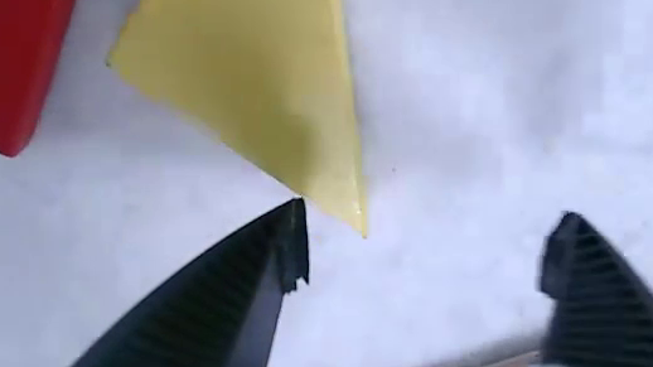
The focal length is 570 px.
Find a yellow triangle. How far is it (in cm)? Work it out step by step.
Location: (233, 39)
Edge pixels: (110, 55), (343, 28)
Size in the image = √((343 - 110)² + (55 - 28)²) = 235 px
True size ≈ 5.0 cm
Depth = focal length × true size / size in the image = 570 × 5.0 / 235 = 12.1 cm
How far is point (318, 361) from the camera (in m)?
0.169
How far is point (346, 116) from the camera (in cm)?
12.6
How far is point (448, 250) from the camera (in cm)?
15.1
